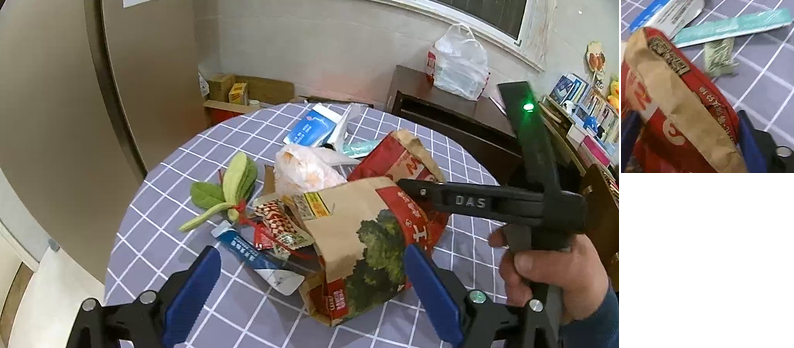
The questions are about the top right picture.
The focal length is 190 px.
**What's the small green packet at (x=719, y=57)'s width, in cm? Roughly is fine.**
Around 3 centimeters

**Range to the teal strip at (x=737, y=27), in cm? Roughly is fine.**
Around 19 centimeters

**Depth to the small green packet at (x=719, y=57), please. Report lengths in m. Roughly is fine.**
Around 0.18 meters

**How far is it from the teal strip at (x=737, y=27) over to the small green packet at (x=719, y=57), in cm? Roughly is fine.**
Around 4 centimeters

